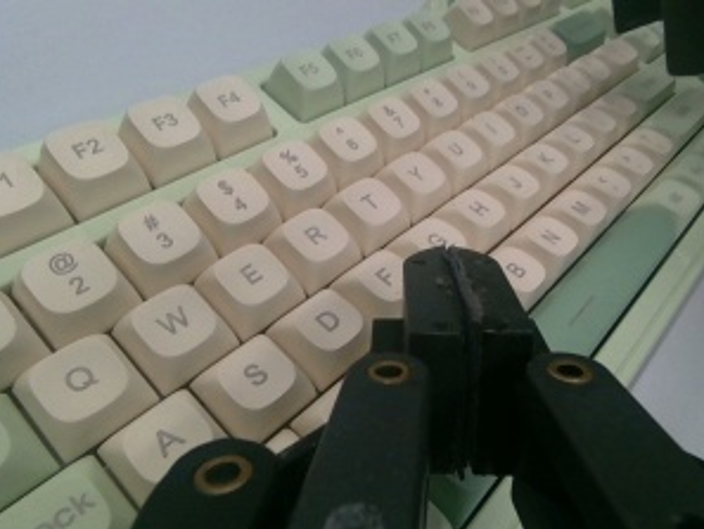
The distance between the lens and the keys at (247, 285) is 0.11 m.
